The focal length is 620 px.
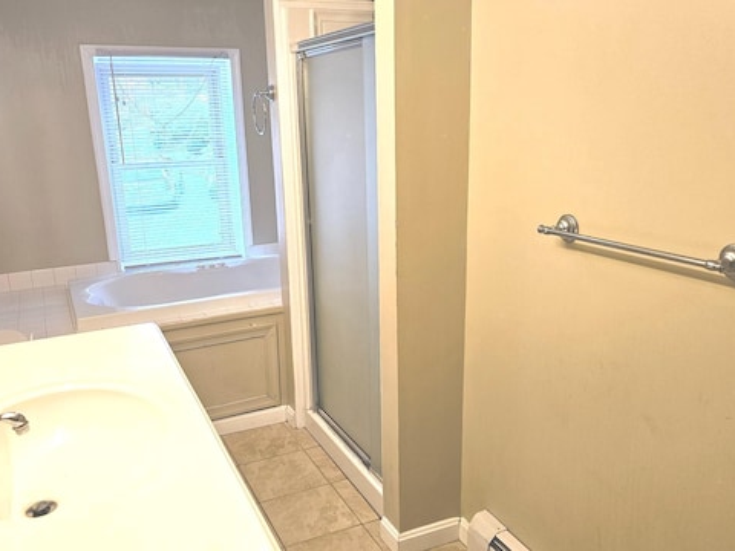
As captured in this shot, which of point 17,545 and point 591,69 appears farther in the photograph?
point 591,69

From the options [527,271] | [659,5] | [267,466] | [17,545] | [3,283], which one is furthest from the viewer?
[3,283]

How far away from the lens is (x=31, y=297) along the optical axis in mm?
3360

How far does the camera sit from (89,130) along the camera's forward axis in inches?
143

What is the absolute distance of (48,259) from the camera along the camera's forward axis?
144 inches

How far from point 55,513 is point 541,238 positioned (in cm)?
124

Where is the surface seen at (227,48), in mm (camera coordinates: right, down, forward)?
(-876, -1421, 3866)

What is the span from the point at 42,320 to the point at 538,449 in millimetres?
2349

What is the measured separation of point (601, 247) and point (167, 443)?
1.03 m

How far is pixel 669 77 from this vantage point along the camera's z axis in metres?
1.23

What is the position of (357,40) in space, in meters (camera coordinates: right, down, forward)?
(-0.03, -0.79, 2.08)

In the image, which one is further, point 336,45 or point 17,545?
point 336,45

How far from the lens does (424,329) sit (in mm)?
1886

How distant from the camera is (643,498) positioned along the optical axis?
1424mm

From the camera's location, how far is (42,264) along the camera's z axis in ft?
11.9

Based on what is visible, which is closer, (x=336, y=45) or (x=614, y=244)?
(x=614, y=244)

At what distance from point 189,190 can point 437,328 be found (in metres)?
2.67

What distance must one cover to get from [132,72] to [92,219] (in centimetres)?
92

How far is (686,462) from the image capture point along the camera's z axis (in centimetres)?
131

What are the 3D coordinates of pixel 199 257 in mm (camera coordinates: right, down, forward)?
(-1123, -118, 4140)

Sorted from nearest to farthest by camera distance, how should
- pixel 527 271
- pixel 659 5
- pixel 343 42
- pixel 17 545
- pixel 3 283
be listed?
pixel 17 545
pixel 659 5
pixel 527 271
pixel 343 42
pixel 3 283

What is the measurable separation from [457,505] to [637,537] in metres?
0.74

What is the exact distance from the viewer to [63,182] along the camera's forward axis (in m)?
3.62
